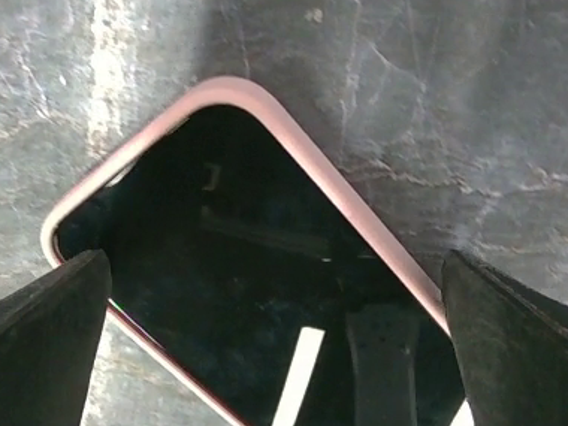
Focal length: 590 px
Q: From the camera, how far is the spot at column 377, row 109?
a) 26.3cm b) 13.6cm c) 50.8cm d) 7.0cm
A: b) 13.6cm
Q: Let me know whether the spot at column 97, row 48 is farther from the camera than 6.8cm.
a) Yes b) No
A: a) Yes
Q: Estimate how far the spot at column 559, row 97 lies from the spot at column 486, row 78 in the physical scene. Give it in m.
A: 0.017m
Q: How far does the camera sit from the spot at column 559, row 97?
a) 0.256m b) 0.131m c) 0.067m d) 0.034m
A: b) 0.131m
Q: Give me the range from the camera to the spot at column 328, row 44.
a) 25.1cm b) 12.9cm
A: b) 12.9cm
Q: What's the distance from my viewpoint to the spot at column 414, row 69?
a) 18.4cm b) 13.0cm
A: b) 13.0cm
